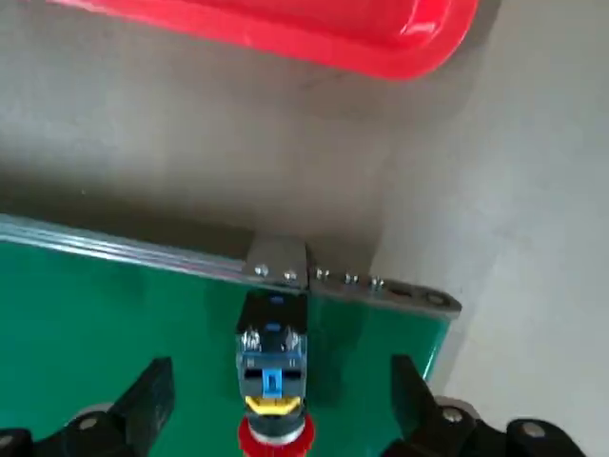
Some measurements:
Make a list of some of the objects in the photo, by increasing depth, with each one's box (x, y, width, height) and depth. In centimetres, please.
green board: [0, 242, 448, 215]; 19.0 cm
red plastic tray: [50, 0, 428, 79]; 20.3 cm

